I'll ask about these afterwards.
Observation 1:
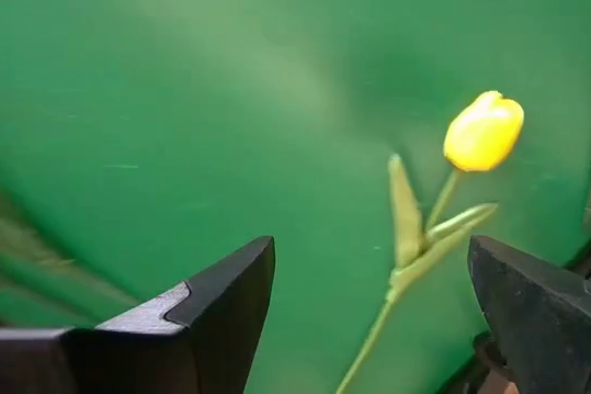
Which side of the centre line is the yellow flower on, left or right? right
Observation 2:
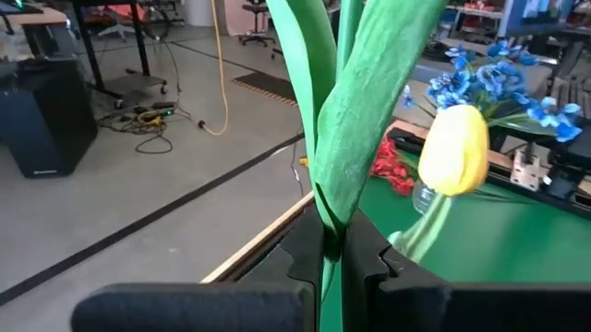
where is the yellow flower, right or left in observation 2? right
